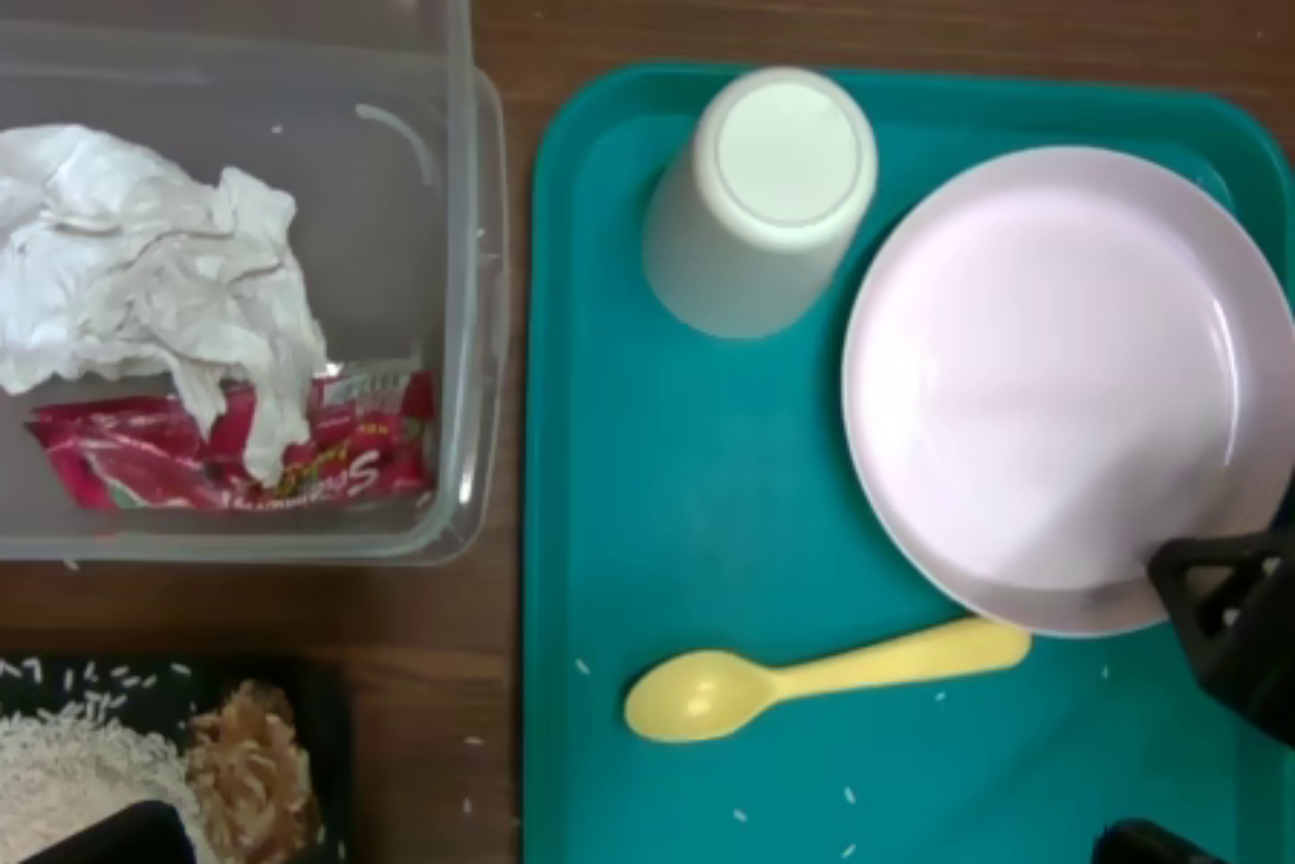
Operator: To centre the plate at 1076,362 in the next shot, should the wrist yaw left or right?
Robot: right
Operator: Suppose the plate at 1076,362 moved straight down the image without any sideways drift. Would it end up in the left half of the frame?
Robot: no
